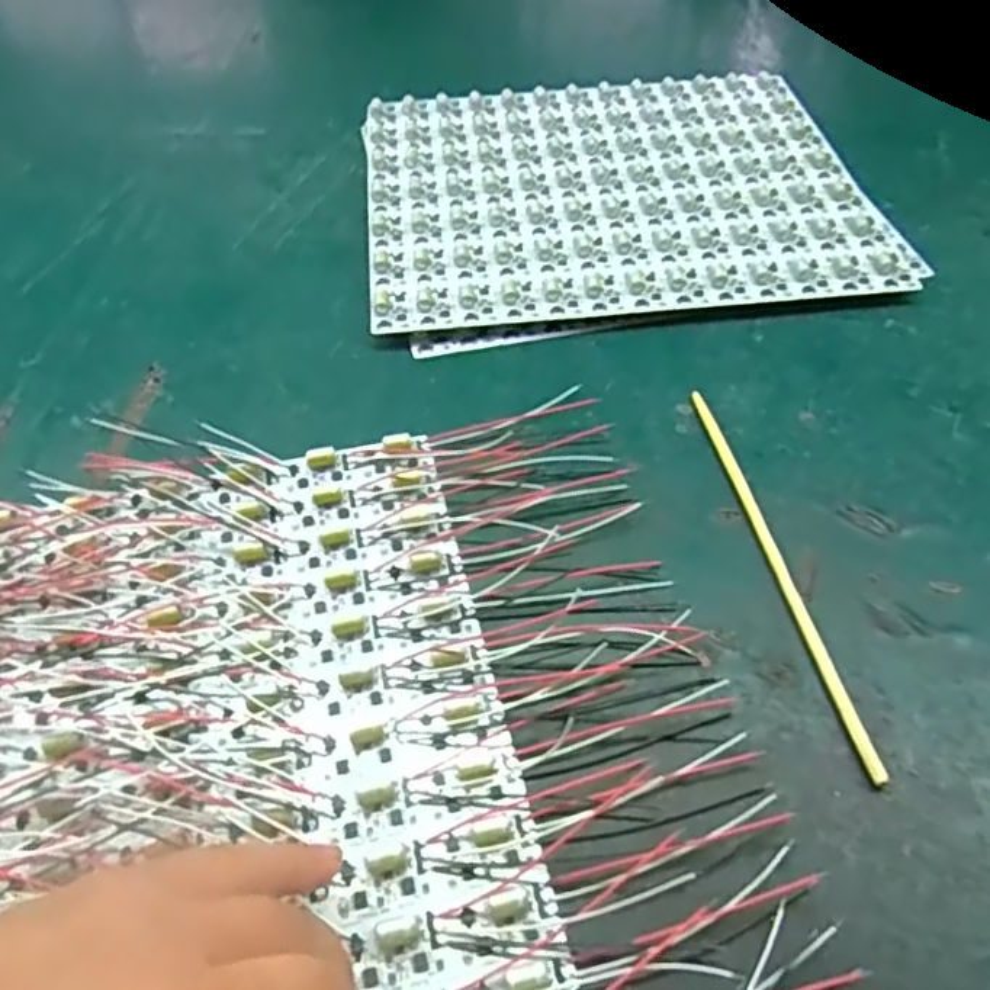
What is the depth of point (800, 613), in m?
0.349
